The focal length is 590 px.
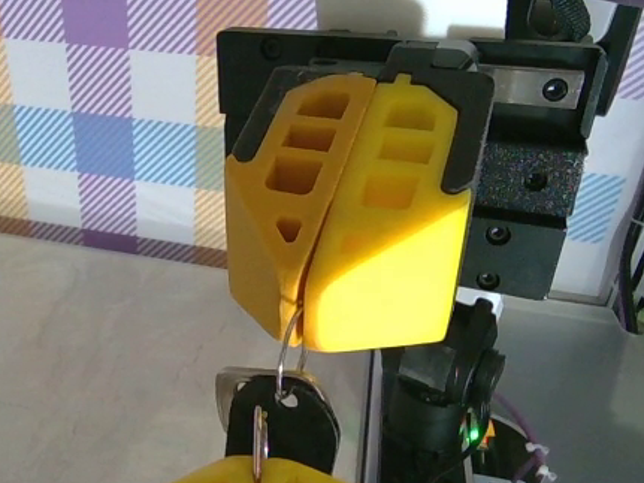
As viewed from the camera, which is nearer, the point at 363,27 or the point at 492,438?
the point at 363,27

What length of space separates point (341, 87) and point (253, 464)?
0.086 meters

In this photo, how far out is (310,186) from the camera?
0.120m

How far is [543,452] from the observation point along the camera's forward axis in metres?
0.530

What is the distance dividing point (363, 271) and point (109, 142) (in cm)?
76.2

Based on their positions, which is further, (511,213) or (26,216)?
(26,216)

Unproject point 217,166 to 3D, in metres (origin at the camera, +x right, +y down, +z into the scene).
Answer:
(-0.142, -0.101, 0.788)

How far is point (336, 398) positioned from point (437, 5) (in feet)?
1.499

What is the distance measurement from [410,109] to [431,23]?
48 millimetres

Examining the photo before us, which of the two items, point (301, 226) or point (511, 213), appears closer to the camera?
point (301, 226)

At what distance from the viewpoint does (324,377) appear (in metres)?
0.591

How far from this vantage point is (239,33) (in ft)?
0.525

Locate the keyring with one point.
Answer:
(292, 338)

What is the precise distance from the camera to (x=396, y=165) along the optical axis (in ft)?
0.387

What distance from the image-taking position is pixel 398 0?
6.48 inches

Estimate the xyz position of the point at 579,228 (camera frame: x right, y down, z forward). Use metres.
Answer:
(0.313, -0.015, 0.760)

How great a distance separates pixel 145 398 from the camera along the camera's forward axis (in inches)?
20.89

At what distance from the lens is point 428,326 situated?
0.116 metres
